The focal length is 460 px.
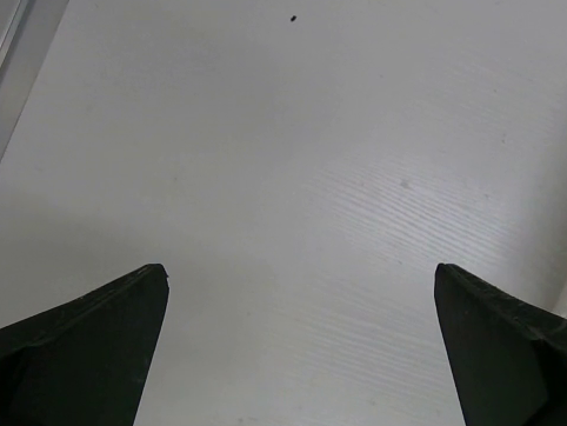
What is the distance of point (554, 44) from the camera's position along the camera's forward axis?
1.076 feet

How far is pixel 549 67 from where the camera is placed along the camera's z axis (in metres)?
0.327

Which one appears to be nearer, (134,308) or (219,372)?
(134,308)

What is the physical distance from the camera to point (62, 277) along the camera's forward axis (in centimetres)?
29.7

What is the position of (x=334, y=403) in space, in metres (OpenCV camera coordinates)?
(0.035, 0.130, 0.309)

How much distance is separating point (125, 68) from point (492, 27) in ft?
0.841

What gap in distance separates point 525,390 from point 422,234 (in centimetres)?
24.2

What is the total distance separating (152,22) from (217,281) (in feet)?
0.568

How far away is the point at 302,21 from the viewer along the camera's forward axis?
0.313 metres

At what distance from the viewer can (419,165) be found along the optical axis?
31.8cm

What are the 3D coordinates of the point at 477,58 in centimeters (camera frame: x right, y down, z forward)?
(13.9, -11.1, 32.3)

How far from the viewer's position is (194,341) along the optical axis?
11.93 inches

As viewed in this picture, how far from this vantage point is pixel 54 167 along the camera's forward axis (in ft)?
0.980

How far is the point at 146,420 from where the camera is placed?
30.0 centimetres

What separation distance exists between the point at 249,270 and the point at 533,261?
20.5 cm

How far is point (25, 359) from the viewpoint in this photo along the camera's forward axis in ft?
0.264

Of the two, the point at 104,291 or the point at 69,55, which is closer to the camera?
the point at 104,291

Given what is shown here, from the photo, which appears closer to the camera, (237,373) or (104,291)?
(104,291)

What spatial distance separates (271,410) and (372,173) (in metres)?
0.174

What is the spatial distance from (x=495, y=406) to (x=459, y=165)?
0.821 ft

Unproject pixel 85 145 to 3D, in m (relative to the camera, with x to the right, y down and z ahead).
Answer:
(-0.125, -0.043, 0.300)
